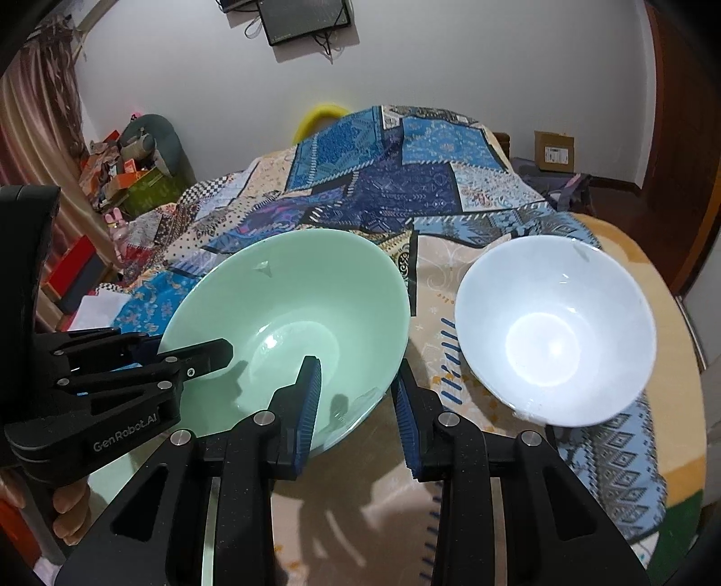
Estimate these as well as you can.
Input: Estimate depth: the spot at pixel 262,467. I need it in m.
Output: around 0.060 m
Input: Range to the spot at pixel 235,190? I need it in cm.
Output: around 66.0 cm
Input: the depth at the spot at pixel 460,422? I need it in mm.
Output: around 74 mm
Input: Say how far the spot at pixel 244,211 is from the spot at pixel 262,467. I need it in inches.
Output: around 23.0 in
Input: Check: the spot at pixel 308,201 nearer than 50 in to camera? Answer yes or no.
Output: yes
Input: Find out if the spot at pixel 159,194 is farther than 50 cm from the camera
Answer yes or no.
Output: yes
